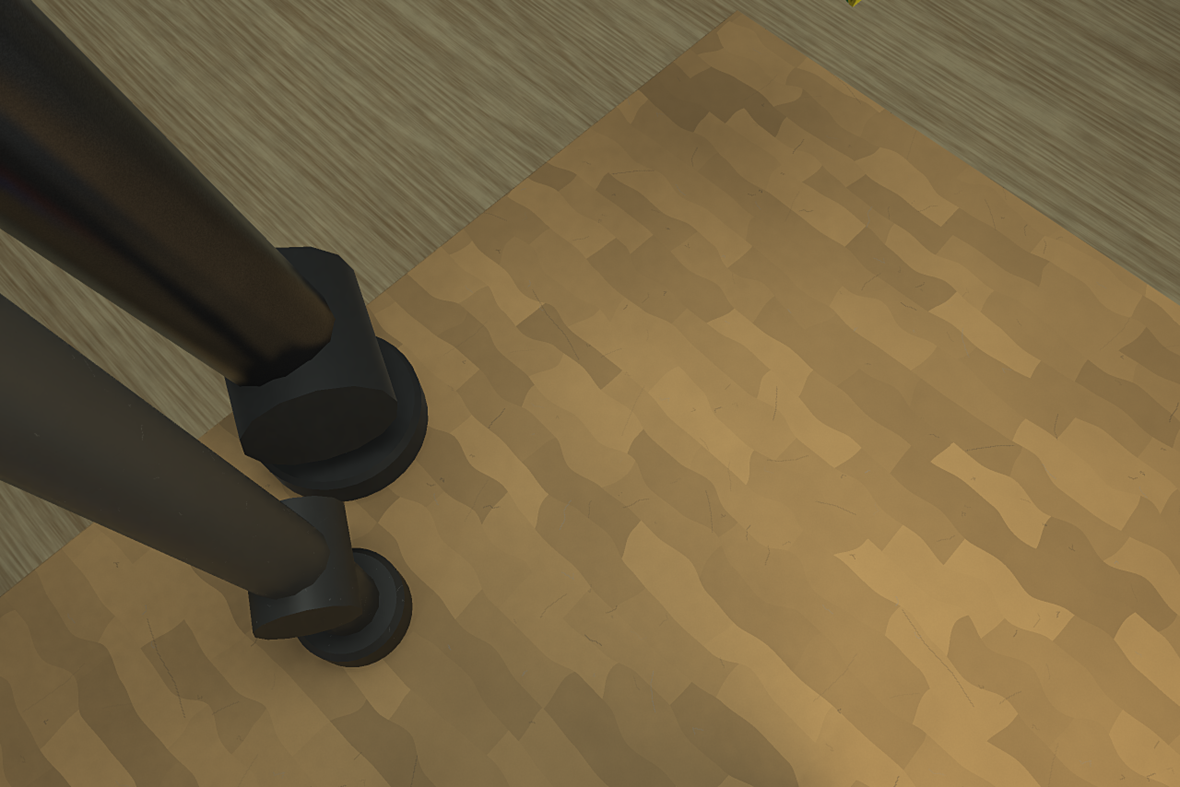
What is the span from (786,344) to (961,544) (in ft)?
0.594

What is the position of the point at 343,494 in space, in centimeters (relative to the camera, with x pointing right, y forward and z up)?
(-16.2, 55.8, -6.6)

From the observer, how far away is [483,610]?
1.791 feet

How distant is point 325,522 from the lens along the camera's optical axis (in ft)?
1.389

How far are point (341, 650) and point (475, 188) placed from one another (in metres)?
1.139

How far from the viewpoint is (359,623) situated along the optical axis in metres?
0.494

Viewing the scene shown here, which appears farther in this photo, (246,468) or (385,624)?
(246,468)

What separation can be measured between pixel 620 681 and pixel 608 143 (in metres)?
0.424

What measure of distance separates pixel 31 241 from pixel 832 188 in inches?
21.99

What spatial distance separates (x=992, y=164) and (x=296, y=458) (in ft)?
4.768

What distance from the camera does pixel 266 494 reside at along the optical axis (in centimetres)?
35.3

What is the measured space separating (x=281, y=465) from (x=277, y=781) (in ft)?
0.619

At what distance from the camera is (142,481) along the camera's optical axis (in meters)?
0.262

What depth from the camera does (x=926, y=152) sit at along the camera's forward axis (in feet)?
2.307

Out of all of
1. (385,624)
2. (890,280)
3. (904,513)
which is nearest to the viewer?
(385,624)

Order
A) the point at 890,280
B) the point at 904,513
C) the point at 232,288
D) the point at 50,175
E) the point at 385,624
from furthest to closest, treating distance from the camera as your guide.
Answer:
the point at 890,280 > the point at 904,513 > the point at 385,624 > the point at 232,288 > the point at 50,175

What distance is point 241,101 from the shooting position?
1.592m

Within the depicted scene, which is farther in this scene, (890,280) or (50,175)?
(890,280)

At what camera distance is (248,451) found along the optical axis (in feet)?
1.564

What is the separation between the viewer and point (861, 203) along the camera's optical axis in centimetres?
68.1

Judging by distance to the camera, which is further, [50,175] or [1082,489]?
[1082,489]

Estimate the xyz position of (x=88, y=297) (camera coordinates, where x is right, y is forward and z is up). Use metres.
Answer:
(-0.834, 1.415, 0.160)

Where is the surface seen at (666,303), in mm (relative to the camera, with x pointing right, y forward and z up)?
(57, 641, 68)
